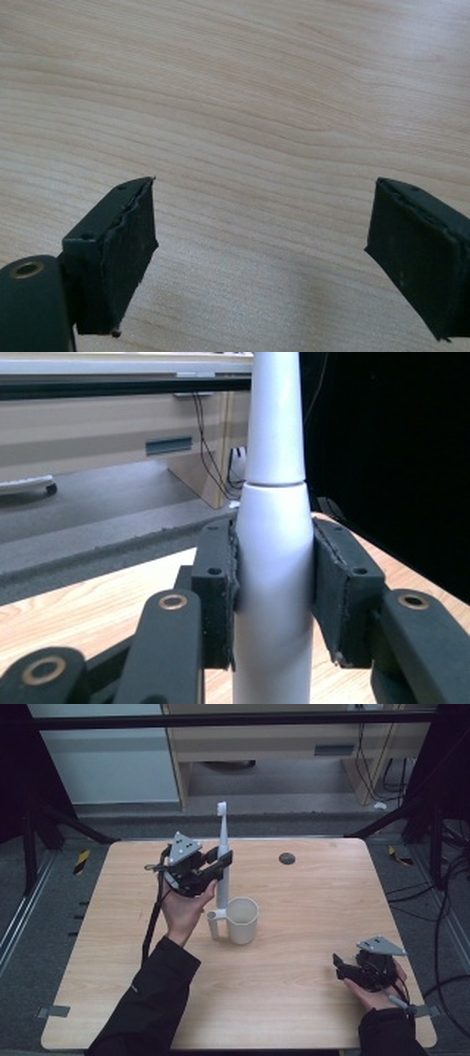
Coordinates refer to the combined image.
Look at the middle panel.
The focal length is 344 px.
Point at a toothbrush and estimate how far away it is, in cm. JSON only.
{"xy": [276, 576], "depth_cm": 9.2}
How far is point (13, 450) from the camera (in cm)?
113.8
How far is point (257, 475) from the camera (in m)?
0.091
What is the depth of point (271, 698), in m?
0.101
